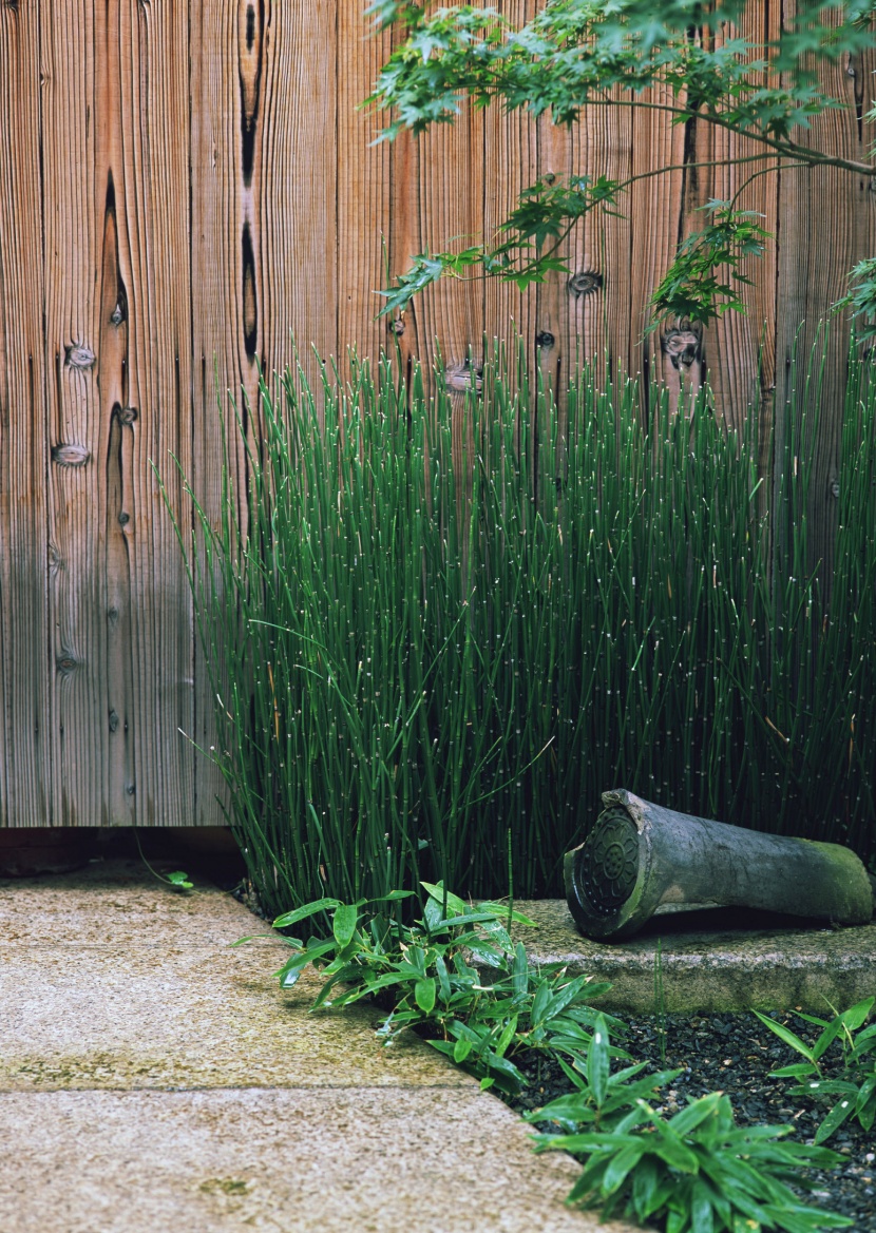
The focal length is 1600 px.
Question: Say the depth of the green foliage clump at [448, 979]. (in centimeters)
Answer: 184

